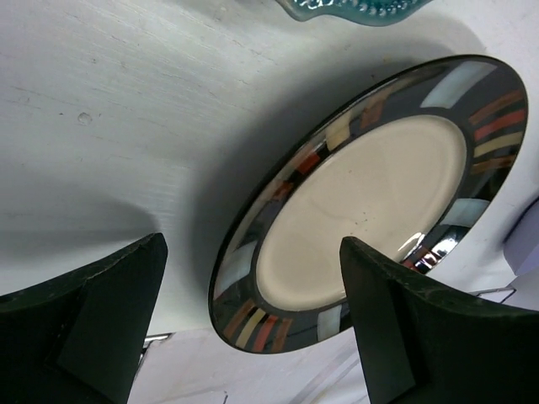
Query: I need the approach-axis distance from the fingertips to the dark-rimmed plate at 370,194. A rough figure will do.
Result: 2 inches in the pointing direction.
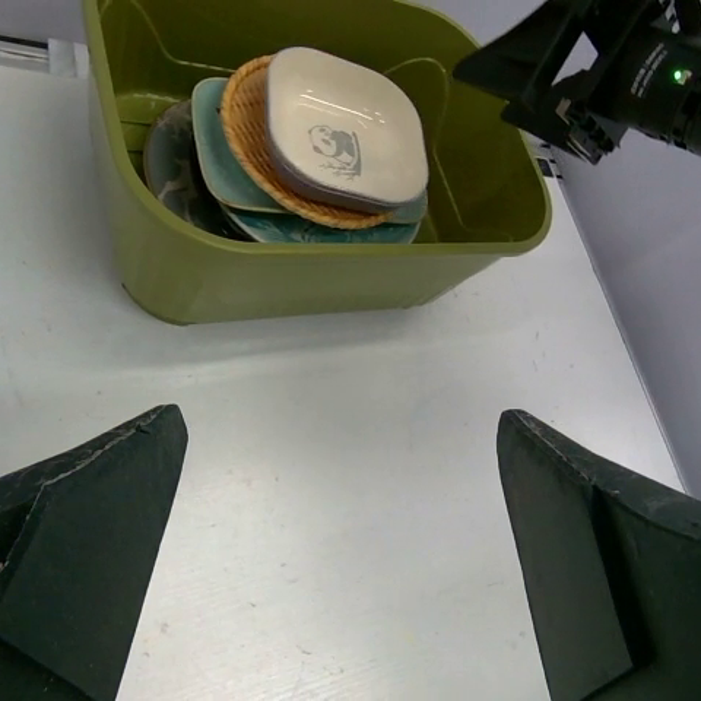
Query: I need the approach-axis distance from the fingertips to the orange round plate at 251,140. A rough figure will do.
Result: 13 inches in the pointing direction.
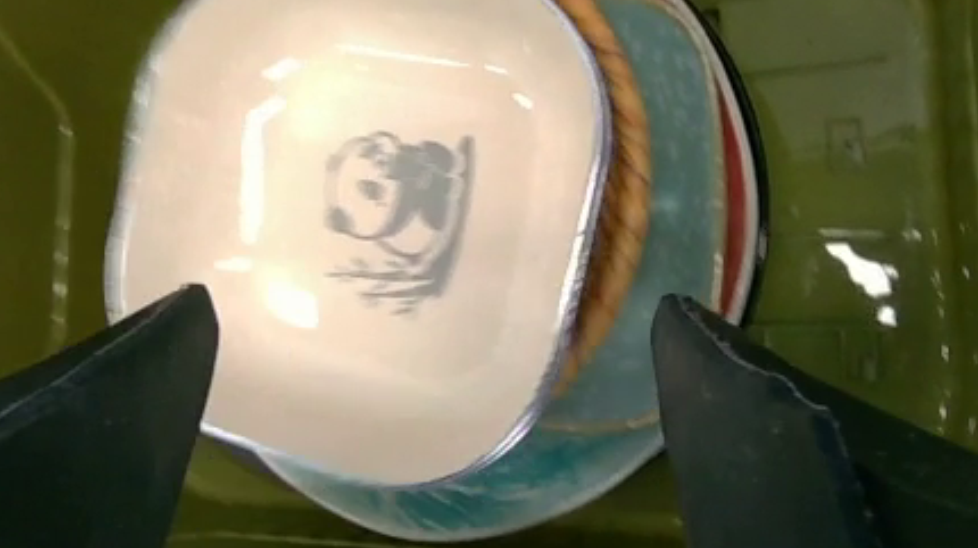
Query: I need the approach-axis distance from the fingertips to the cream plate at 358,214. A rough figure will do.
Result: 3 inches in the pointing direction.
